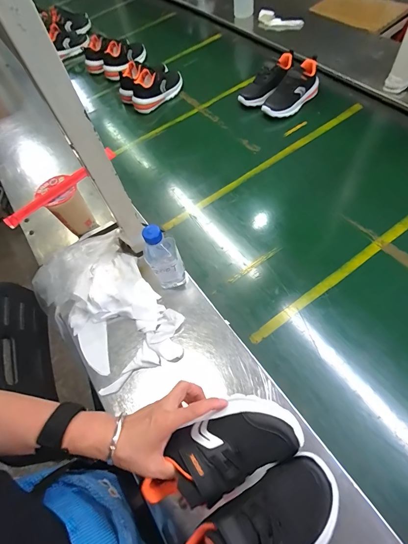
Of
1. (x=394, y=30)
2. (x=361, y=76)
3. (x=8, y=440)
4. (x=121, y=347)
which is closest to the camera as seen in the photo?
(x=8, y=440)

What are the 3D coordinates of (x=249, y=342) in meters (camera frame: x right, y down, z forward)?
(0.088, 0.135, 0.565)

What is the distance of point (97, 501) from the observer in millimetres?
384

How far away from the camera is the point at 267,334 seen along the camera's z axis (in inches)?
22.36

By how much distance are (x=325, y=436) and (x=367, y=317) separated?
230 millimetres

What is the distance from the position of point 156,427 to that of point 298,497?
172mm

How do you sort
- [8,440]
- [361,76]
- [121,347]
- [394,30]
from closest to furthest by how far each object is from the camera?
[8,440]
[121,347]
[361,76]
[394,30]

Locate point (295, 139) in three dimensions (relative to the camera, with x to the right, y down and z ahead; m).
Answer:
(0.257, -0.371, 0.823)

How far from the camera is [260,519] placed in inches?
12.05

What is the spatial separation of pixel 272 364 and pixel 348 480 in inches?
7.60

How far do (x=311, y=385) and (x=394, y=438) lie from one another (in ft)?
0.456

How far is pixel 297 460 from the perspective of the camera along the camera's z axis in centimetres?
34.1

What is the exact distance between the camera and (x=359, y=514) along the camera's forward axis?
409mm

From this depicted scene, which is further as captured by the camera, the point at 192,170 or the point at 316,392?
the point at 192,170

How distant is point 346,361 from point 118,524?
0.427 meters

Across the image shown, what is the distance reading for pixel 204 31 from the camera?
3.951 ft

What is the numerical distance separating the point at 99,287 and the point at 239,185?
434mm

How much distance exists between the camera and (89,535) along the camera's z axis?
0.342 metres

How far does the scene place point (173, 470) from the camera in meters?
0.334

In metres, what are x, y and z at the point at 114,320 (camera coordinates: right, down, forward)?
(-0.182, 0.099, 0.595)

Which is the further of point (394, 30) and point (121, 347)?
point (394, 30)

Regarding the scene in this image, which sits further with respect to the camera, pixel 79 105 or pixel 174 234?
pixel 174 234

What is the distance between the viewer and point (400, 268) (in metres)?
0.605
